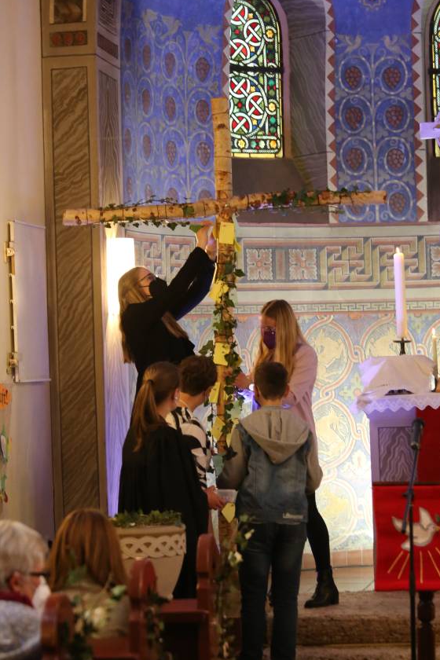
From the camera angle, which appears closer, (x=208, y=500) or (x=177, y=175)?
(x=208, y=500)

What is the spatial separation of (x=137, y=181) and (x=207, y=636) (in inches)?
187

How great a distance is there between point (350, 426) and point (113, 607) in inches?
254

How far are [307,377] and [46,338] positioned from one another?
1809 mm

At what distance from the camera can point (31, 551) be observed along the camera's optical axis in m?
3.58

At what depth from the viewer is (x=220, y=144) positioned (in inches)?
268

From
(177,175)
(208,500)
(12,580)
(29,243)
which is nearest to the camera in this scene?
(12,580)

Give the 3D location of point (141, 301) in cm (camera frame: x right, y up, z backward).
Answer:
(-41, 15, -693)

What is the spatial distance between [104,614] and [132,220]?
371cm

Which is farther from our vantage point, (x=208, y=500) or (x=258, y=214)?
(x=258, y=214)

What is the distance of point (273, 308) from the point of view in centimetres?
680

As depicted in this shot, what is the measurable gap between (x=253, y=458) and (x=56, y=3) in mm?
3402

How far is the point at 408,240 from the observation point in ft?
33.8

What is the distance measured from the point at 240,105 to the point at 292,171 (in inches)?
26.5

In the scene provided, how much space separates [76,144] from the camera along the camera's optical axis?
806 cm

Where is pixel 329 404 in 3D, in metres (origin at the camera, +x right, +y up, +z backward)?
(0.84, -0.57, -10.22)

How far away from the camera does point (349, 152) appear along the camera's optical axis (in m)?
10.6

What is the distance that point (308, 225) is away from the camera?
1020cm

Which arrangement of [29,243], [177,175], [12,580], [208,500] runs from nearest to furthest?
[12,580], [208,500], [29,243], [177,175]

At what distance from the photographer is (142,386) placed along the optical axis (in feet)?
18.9

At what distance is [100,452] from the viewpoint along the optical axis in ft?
26.3

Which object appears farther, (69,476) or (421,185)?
(421,185)

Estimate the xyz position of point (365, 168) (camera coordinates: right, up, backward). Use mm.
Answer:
(1155, 1280, -10538)
